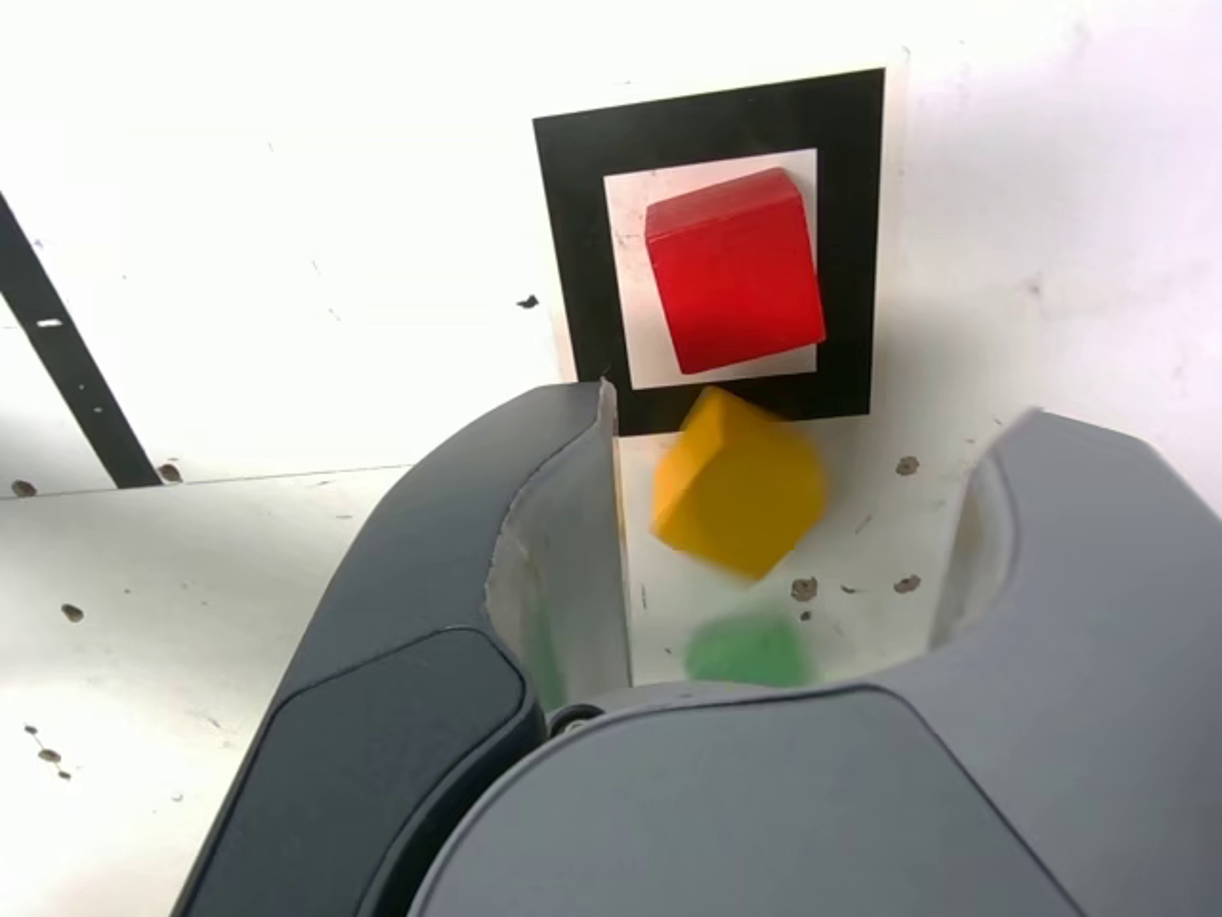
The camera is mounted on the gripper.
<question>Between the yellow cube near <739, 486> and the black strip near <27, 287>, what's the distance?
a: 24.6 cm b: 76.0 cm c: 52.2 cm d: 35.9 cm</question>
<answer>a: 24.6 cm</answer>
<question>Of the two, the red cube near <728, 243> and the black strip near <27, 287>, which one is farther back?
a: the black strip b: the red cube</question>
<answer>a: the black strip</answer>
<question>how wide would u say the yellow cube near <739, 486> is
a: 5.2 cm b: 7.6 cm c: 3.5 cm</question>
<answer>a: 5.2 cm</answer>
